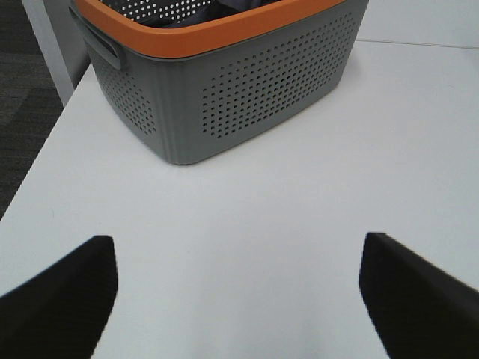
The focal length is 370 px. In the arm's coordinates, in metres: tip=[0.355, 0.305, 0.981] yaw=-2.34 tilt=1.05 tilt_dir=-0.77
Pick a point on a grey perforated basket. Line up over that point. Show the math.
Grey perforated basket: at (248, 82)
Going straight down, the gripper lands: below the picture
Offset right in the picture ≈ 0.016 m
Offset up in the picture ≈ 0.284 m
Picture right, in the arm's axes = (cos(yaw), sin(yaw)) = (cos(-2.34), sin(-2.34)) = (-0.696, -0.718)
Picture up, in the arm's axes = (-sin(yaw), cos(yaw)) = (0.718, -0.696)
Move = offset right × picture right + offset up × picture up = 0.016 × (-0.696, -0.718) + 0.284 × (0.718, -0.696) = (0.193, -0.209) m
Goal = tip + move = (0.355, 0.305) + (0.193, -0.209) = (0.548, 0.096) m
Distance to move = √(0.193² + (-0.209)²) = 0.284 m
Lined up to begin with (within 0.02 m)? 0.284 ≥ 0.02, so no
